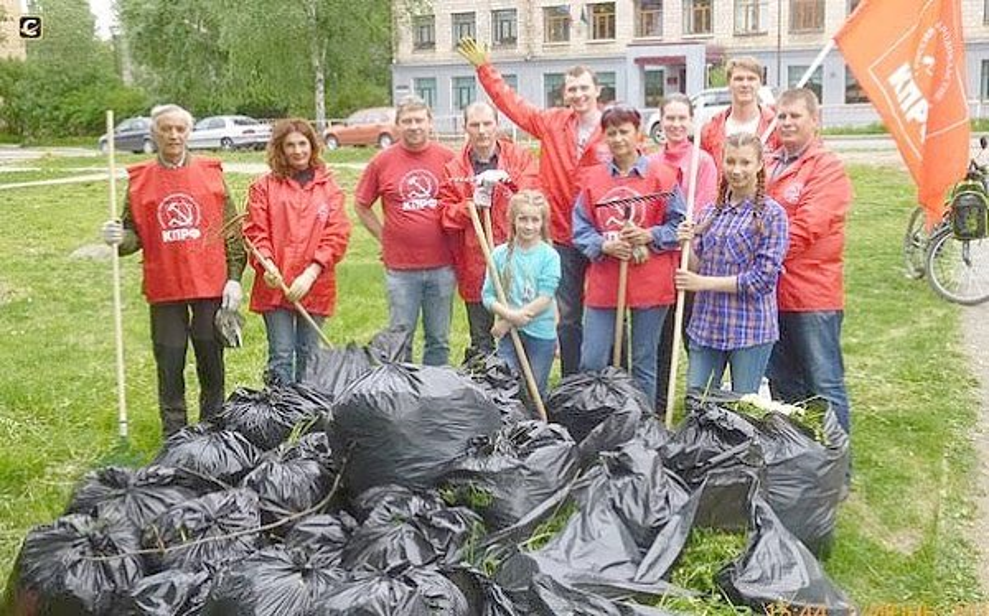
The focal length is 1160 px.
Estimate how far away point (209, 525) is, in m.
3.36
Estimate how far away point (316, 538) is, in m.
3.39
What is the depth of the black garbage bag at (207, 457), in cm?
395.3
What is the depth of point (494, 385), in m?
4.50
